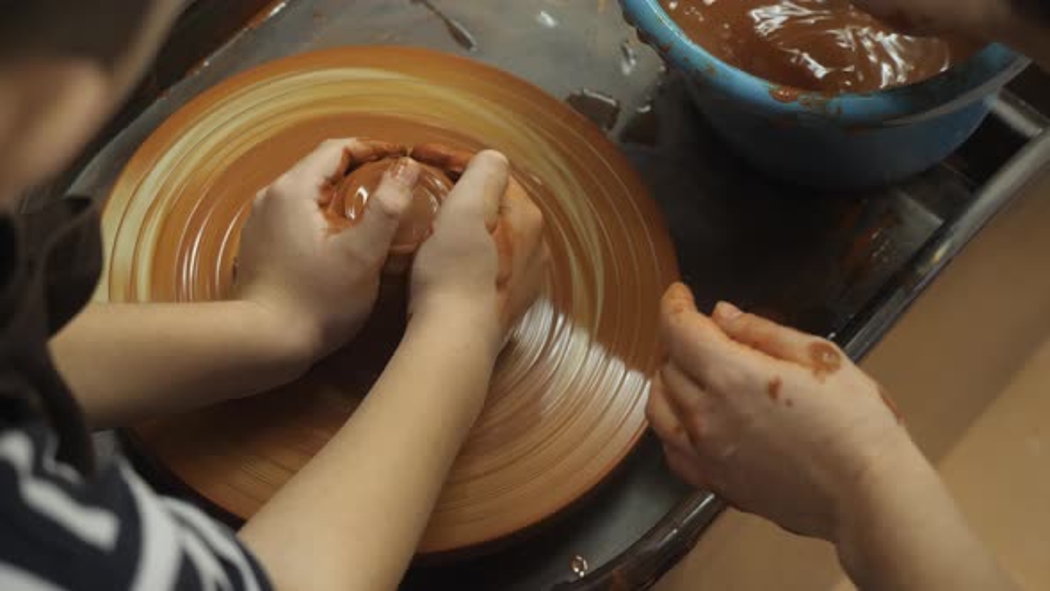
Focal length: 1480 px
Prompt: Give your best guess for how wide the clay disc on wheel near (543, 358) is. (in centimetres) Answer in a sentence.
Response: The clay disc on wheel near (543, 358) has a width of 29.0 centimetres.

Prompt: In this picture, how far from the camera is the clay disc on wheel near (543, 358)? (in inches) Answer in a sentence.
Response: Relative to the camera, the clay disc on wheel near (543, 358) sits at a depth of 29.3 inches.

